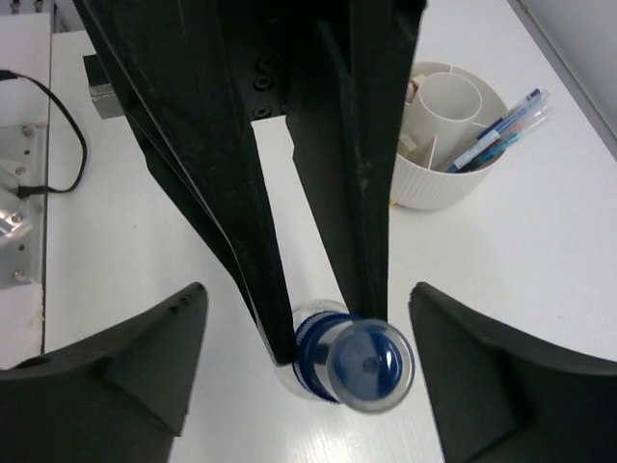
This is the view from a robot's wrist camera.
Q1. What depth would a depth sensor at the camera report for the white round tub at pixel 434,189? Tell me briefly.
A1. About 14.9 inches from the camera.

Q2. Which lies at the greater depth: the spot at 338,65 or the spot at 562,59? Tell me briefly.
A2. It would be the spot at 562,59.

Q3. Which would the camera see as farther away: the spot at 290,196 or the spot at 573,69? Tell me briefly.
A3. The spot at 573,69 lies farther out.

